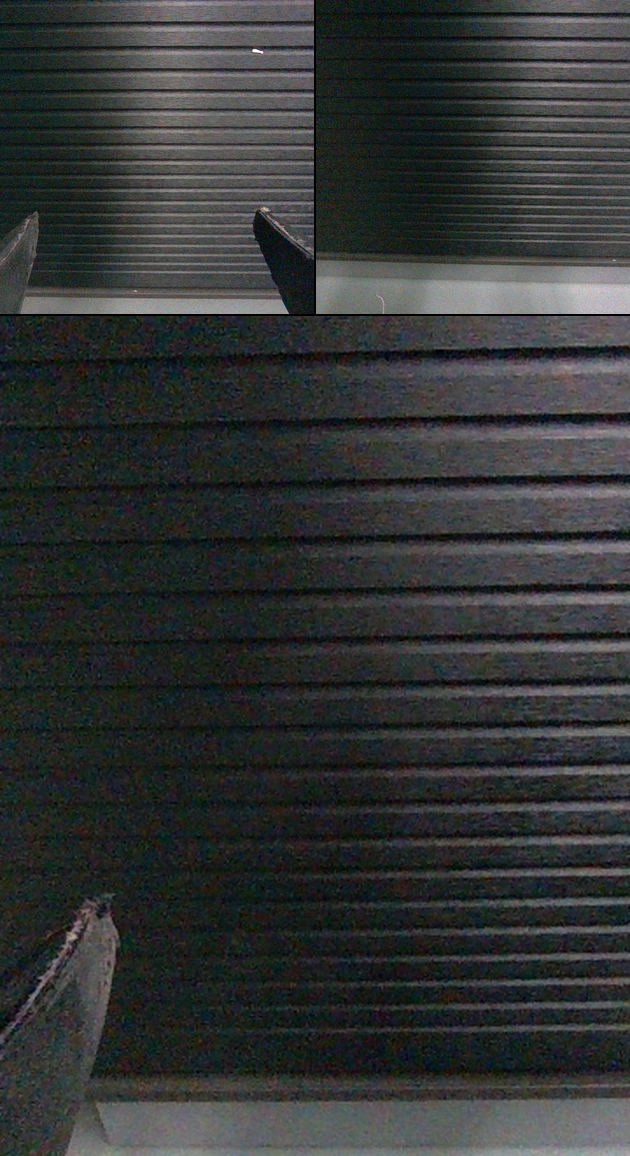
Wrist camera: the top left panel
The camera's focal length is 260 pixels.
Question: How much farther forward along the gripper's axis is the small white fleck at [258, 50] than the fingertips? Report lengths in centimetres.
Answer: 22cm

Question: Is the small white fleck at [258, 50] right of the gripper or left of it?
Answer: right

